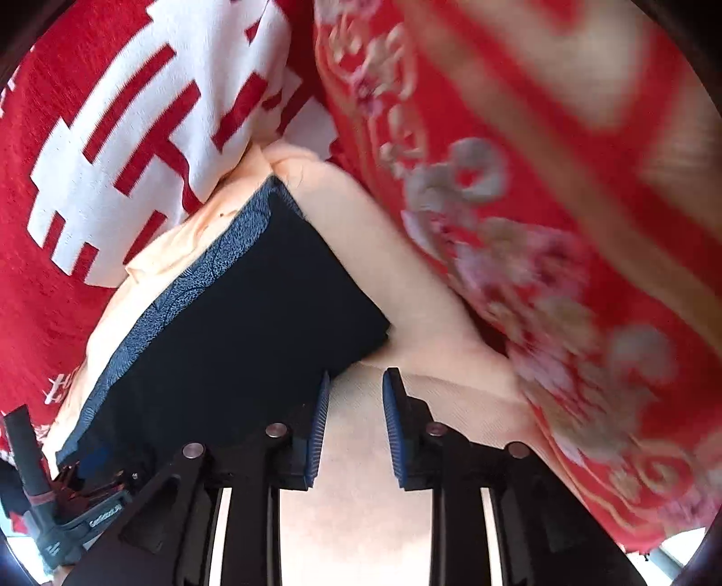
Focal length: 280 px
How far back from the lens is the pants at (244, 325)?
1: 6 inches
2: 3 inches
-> 1
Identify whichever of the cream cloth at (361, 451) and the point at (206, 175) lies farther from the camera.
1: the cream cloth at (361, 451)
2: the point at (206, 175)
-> 2
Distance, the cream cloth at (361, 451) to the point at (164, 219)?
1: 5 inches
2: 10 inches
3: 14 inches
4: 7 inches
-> 2
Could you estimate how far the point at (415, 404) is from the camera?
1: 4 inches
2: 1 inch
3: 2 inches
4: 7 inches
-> 1
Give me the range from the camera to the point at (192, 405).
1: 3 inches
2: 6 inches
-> 2
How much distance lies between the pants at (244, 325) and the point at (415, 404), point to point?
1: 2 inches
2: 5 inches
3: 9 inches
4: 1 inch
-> 2
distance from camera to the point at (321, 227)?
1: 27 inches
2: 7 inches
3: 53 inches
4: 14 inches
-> 2
